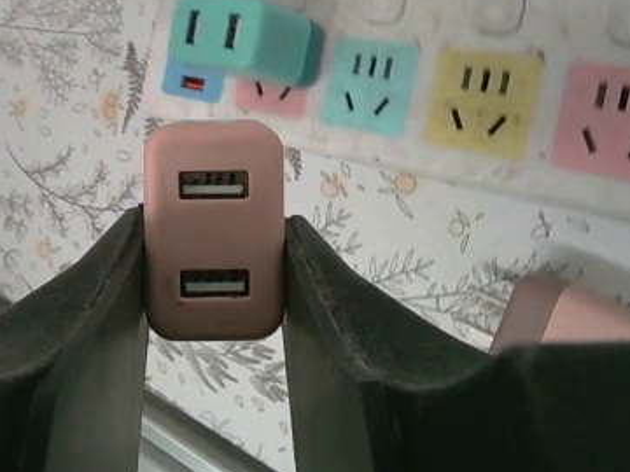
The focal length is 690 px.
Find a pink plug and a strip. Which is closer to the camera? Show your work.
Pink plug: at (212, 182), depth ≈ 12.6 cm
Strip: at (503, 7), depth ≈ 22.9 cm
Comparison: 12.6 < 22.9
Closer: pink plug
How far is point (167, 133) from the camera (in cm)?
12.5
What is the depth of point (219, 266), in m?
0.123
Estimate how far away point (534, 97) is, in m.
0.222
